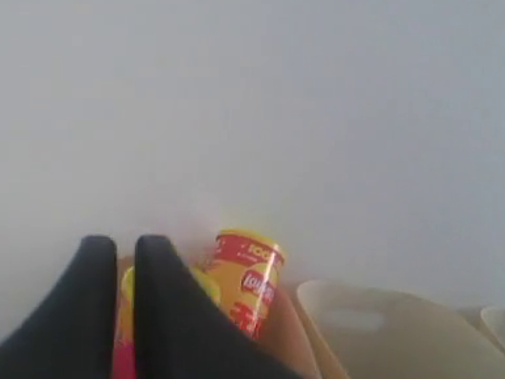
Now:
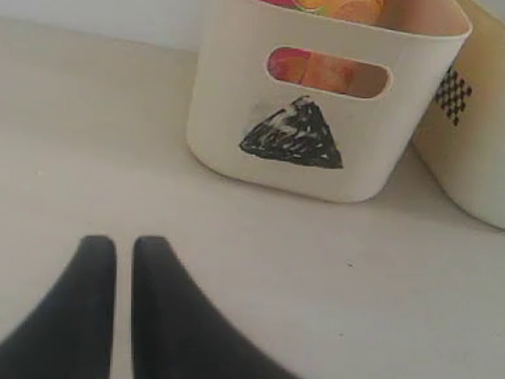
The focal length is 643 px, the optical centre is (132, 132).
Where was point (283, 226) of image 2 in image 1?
out of view
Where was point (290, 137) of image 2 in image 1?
out of view
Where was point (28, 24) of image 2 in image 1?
out of view
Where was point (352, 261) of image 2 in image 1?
out of view
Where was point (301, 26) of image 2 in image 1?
out of view
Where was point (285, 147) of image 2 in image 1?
out of view
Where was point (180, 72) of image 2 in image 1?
out of view
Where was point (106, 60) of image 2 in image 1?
out of view
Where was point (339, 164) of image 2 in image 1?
out of view
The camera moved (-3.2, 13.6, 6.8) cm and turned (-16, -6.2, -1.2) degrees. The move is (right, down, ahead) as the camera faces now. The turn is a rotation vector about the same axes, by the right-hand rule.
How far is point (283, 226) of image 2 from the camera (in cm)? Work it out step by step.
In image 1: out of view, so can't triangulate
Estimated depth ≈ 46.7 cm
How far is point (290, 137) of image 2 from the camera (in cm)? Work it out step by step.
In image 1: out of view, so can't triangulate
Estimated depth ≈ 46.4 cm
